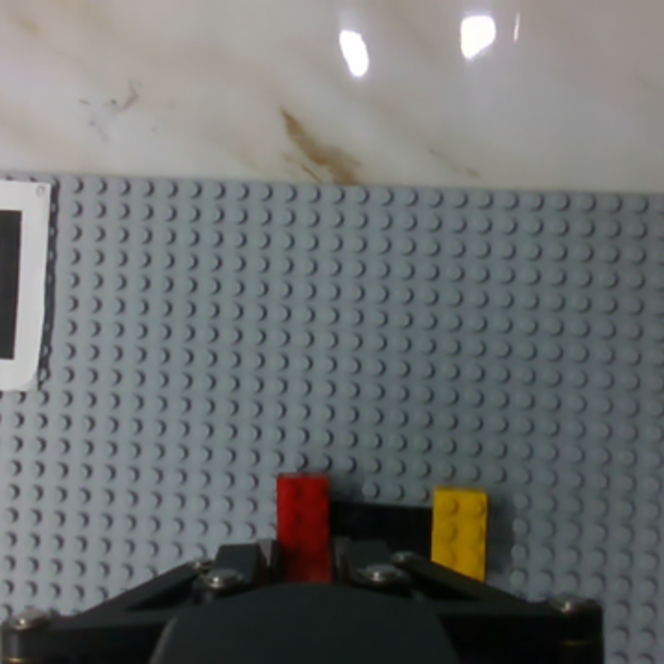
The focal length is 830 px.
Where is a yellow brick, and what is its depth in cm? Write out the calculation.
Pixel: (462, 504)
Opposite edges: (432, 533), (486, 533)
Size in the image = 486 - 432 = 54 px
Real size ≈ 1.6 cm
Depth = focal length × real size / size in the image = 830 × 1.6 / 54 = 24.6 cm
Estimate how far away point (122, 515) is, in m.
0.28
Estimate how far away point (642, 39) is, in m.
0.27
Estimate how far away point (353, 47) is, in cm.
27.6
